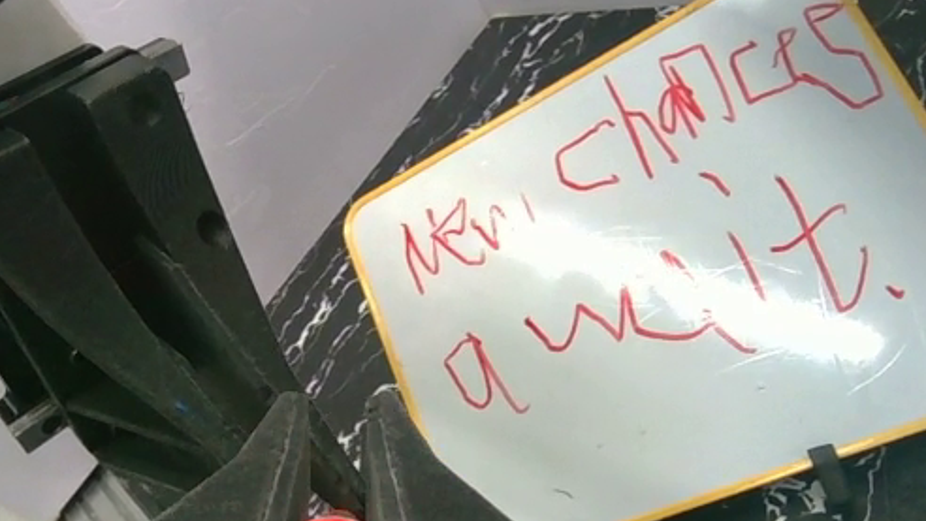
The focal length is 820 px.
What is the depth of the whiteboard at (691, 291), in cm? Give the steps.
Real span ≈ 27.6 cm
Endpoints: (568, 78), (796, 471)
Span in the image = √((796 − 568)² + (471 − 78)²) = 454 px
Distance from the camera = focal length × real span ÷ span in the image = 820 × 27.6 ÷ 454 = 49.9 cm
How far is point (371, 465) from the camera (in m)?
0.110
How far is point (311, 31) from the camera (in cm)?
93.9
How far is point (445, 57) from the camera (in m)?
1.031
